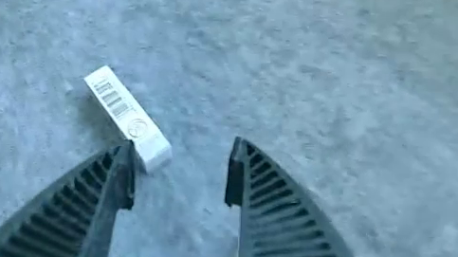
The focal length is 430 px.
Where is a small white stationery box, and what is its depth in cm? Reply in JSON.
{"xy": [127, 118], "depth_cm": 21.5}
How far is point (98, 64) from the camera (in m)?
0.253
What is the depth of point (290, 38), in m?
0.256
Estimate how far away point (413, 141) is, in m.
0.217
